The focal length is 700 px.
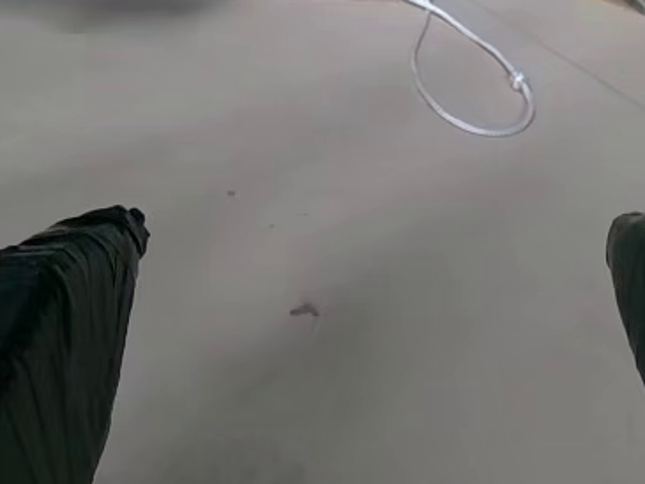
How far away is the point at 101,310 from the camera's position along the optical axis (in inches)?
3.33

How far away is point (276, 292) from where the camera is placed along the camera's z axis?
0.714 ft

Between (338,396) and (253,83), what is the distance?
142 mm

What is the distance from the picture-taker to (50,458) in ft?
0.227

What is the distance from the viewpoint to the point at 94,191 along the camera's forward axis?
0.758 ft

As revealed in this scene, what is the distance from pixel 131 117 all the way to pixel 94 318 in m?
0.190

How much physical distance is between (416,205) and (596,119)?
11.7 centimetres

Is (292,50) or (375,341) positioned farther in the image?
(292,50)

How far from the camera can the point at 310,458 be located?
0.606 ft

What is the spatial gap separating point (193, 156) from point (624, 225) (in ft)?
0.582

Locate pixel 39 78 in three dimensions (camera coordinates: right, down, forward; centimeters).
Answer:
(-10.9, -6.3, 26.2)

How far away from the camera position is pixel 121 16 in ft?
0.977

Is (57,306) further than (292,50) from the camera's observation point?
No

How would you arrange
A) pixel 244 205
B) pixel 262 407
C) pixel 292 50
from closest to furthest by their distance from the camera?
pixel 262 407 → pixel 244 205 → pixel 292 50

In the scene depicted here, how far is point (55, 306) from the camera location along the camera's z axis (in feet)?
0.231

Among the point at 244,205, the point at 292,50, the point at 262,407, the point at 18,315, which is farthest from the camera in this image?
the point at 292,50

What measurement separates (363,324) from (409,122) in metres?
0.106

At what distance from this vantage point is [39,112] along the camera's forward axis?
0.251m

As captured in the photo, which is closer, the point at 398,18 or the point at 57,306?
the point at 57,306

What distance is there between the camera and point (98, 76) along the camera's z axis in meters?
0.269

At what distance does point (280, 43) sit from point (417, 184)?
0.320 feet

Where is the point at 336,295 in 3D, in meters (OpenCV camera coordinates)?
(0.004, 0.016, 0.221)

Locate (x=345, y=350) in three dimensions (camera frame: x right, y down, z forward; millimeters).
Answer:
(7, 31, 208)
